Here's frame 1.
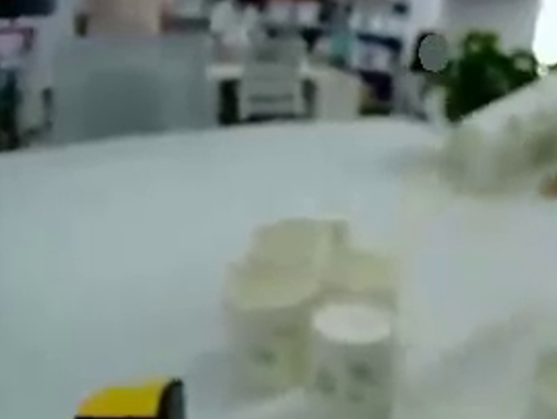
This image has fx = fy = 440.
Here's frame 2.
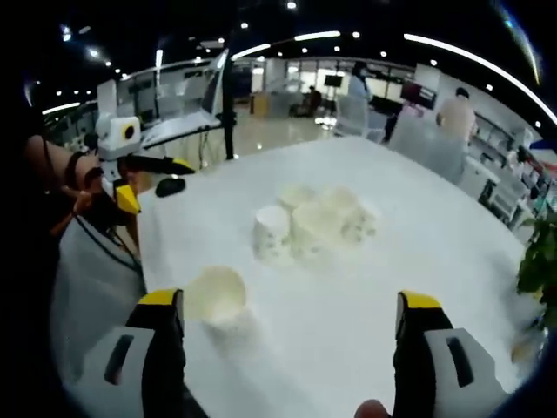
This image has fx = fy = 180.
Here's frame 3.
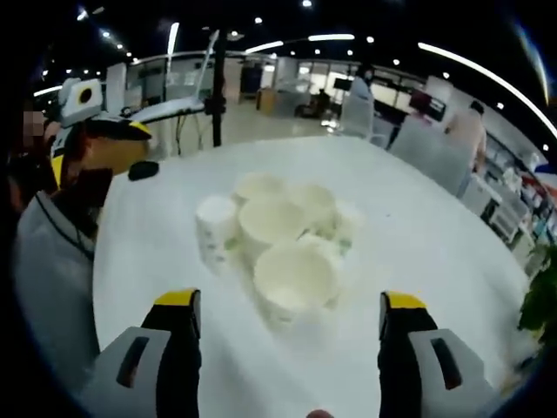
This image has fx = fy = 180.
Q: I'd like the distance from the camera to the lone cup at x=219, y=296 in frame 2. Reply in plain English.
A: Close to 170mm.
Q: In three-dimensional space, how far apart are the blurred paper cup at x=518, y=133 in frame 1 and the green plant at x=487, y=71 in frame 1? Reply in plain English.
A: That's roughly 593mm.
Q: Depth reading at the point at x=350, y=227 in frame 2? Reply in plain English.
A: About 325mm from the camera.
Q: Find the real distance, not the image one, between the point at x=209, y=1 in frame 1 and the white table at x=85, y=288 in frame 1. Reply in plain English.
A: Just about 5119mm.
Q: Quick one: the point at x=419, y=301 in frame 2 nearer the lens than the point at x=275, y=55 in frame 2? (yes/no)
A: Yes.
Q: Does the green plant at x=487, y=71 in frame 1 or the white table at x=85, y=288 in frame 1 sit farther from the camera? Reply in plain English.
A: The green plant.
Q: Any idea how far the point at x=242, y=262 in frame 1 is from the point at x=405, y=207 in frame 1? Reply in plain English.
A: Just about 410mm.
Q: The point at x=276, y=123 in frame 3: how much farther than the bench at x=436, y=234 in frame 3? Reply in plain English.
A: 3716mm behind.
